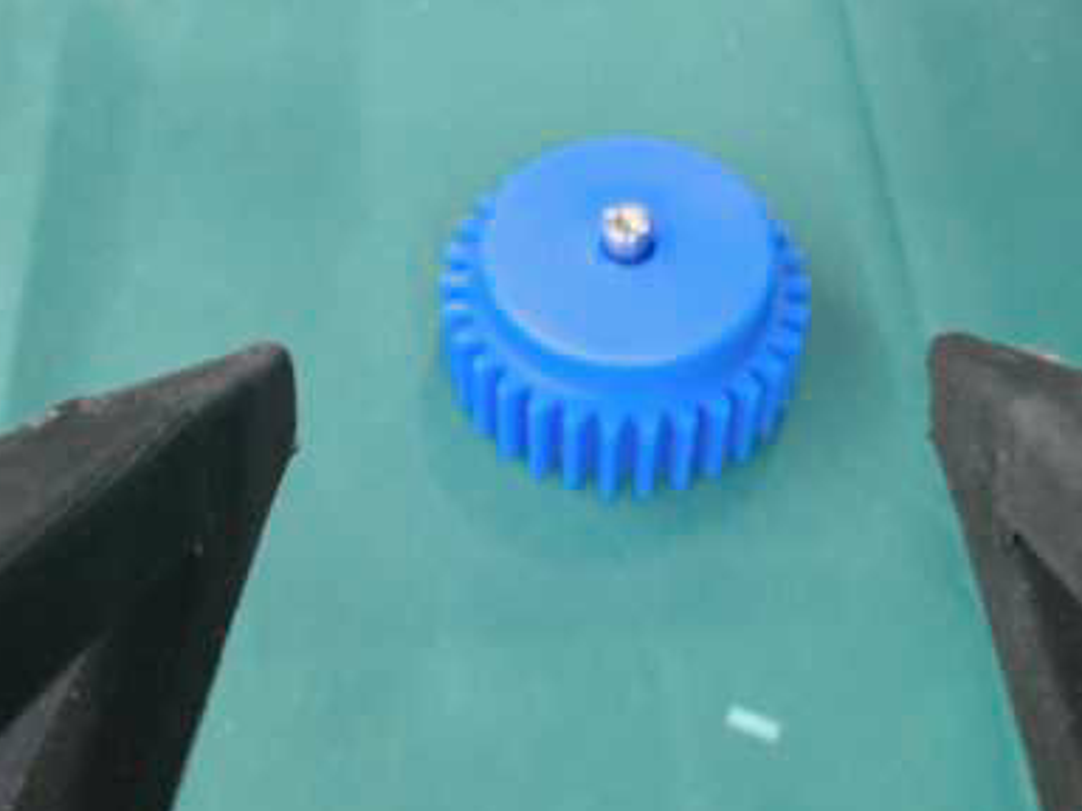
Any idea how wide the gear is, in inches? around 3.5 inches
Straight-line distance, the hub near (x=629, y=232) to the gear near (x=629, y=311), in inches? around 0.8 inches
